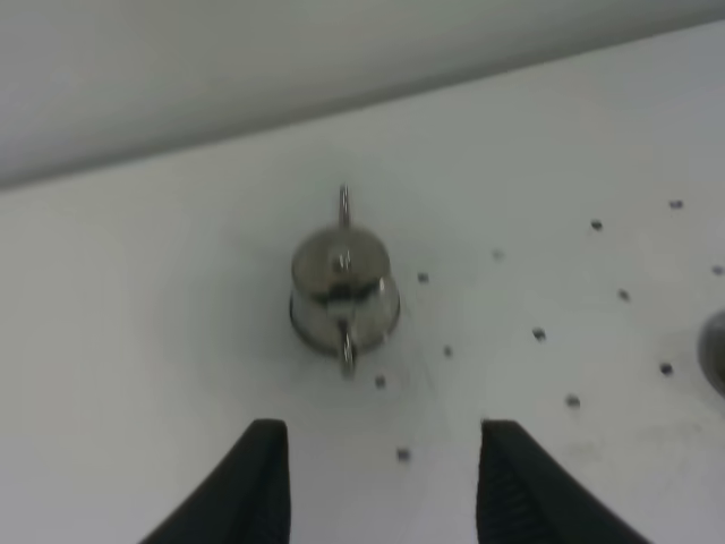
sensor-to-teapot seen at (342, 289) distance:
49.3 centimetres
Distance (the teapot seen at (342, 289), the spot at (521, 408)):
17.3 centimetres
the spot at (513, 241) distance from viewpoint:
62.2 centimetres
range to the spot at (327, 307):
49.3 centimetres
